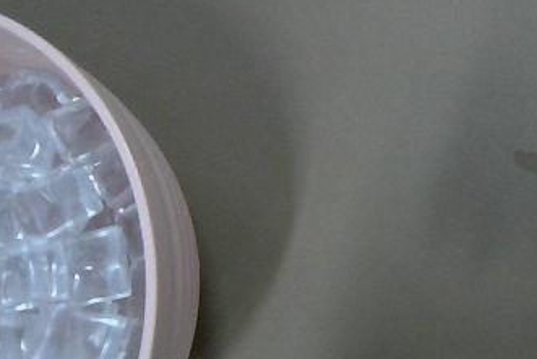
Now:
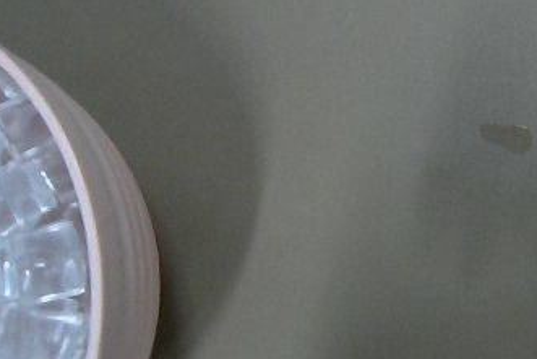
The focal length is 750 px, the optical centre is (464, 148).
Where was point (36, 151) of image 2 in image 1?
[87, 157]
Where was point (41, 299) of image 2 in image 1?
[88, 301]
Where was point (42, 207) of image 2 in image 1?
[90, 210]
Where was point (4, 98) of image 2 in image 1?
[57, 104]
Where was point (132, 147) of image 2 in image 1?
[173, 155]
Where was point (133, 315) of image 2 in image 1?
[178, 322]
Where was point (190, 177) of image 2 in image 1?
[228, 188]
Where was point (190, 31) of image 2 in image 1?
[235, 45]
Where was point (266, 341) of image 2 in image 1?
[296, 352]
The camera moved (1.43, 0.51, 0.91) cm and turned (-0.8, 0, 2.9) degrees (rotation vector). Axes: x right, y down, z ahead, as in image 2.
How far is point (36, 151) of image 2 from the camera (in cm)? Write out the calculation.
In image 1: (87, 157)
Lens distortion: small
Without the rotation = (87, 157) rotated by (0.8, 0, -2.9) degrees = (88, 166)
Shift in x = 88 - 36 = 52 px
Pixels from centre = 88 - 464 = -376 px
Depth = (focal length × move right - pixels from centre × move ahead) / shift = (750 × 1.43 - (-376) × 0.91) / 52 = (1072.5 - (-342.16)) / 52 = 1414.66 / 52 = 27.2 cm
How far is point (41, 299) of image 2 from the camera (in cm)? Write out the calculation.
In image 1: (88, 301)
Lens distortion: small
Without the rotation = (88, 301) rotated by (0.8, 0, -2.9) degrees = (97, 309)
Shift in x = 97 - 41 = 56 px
Pixels from centre = 97 - 464 = -367 px
Depth = (focal length × move right - pixels from centre × move ahead) / shift = (750 × 1.43 - (-367) × 0.91) / 56 = (1072.5 - (-333.97)) / 56 = 1406.47 / 56 = 25.1 cm
